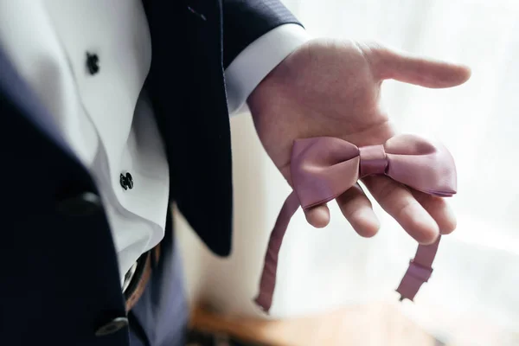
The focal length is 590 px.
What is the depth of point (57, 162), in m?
0.290
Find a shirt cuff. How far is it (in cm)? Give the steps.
Position in the image: (259, 62)
Endpoints: (227, 107), (297, 24)
Span in pixels = sqrt((297 - 227)**2 + (107 - 24)**2) = 109 px
Actual span ~ 7.5 cm
Distance = focal length * actual span / span in pixels = 590 * 7.5 / 109 = 40.6 cm
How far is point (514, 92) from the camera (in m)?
0.472
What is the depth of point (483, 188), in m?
0.525
